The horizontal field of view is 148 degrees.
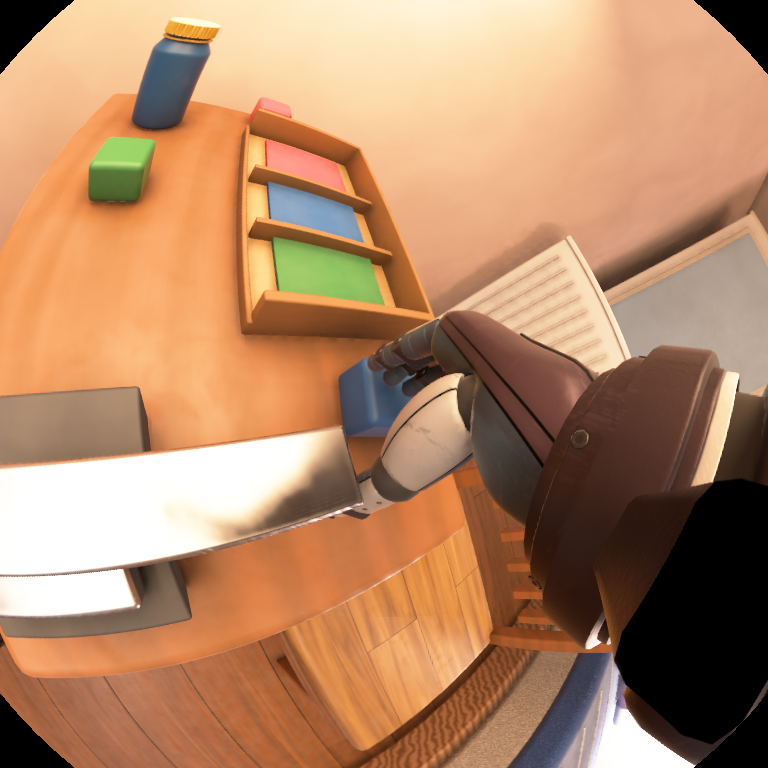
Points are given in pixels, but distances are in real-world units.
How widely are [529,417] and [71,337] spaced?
225mm

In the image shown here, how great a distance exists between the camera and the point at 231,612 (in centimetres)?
11.8

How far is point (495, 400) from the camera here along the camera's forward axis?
0.211 ft

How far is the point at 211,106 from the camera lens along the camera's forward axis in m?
0.23

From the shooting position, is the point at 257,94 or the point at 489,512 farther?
the point at 489,512

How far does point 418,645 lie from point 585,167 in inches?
54.17

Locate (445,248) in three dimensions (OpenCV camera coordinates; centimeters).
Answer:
(21.8, -48.0, 96.4)

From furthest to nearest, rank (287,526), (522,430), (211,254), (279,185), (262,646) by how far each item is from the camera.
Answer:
(262,646)
(279,185)
(211,254)
(287,526)
(522,430)

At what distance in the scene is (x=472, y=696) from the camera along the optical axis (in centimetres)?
80.4

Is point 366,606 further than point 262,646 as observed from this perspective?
No

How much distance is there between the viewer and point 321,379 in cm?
21.9

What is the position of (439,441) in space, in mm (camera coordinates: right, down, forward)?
(15, 15, 78)

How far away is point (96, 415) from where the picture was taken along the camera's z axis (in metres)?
0.08

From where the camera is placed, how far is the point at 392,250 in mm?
295

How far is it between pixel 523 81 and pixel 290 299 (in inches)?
28.08

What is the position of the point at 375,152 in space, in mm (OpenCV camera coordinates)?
(-19, -513, 520)

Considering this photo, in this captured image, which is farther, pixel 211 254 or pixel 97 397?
pixel 211 254

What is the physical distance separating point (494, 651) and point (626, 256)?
96.02 inches

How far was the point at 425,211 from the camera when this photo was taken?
2.480 feet

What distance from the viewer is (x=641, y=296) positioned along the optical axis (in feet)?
3.80

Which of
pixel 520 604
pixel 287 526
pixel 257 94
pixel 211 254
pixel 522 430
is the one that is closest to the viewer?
pixel 522 430

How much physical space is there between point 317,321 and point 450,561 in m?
0.65

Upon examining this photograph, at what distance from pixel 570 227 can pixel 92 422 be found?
4.597 ft
